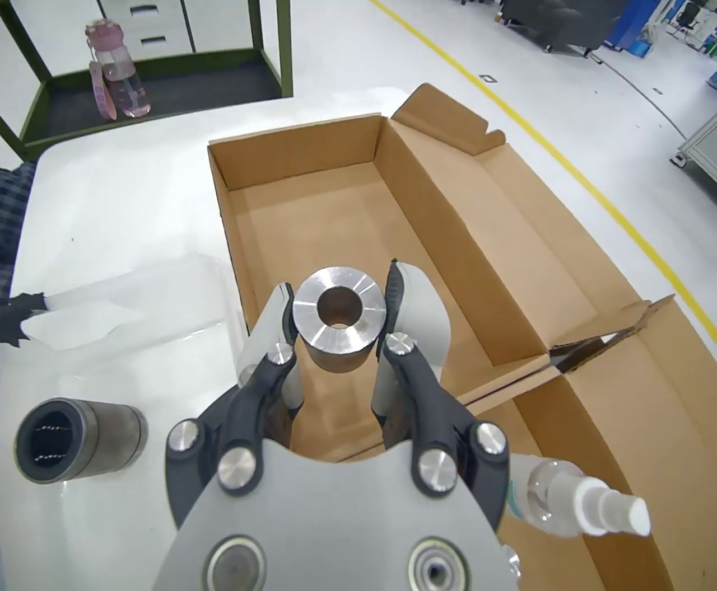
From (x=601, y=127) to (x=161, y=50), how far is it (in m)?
2.911

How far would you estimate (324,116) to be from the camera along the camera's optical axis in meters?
0.423

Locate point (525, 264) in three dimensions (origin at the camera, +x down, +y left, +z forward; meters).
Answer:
(-0.024, -0.185, 0.268)

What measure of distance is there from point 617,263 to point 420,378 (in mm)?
1642

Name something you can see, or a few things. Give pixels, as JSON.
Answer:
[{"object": "bearing", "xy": [73, 438]}, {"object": "green shelf", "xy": [148, 81]}, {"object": "silver metal bushing", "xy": [339, 320]}]

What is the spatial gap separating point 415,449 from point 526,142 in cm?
202.6

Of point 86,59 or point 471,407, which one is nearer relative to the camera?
point 471,407

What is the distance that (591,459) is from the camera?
0.612ft

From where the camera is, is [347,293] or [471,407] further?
[471,407]

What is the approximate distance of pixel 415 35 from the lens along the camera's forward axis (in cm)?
214.2

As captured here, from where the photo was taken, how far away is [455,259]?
0.278 meters

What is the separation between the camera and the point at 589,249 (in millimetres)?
354

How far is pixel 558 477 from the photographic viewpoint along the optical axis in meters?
0.135

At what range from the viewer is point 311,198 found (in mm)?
341

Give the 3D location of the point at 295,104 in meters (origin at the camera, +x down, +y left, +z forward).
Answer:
(-0.302, 0.084, 0.433)

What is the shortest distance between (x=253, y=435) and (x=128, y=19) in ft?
6.659

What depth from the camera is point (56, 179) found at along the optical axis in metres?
0.337

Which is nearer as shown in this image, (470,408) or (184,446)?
(184,446)
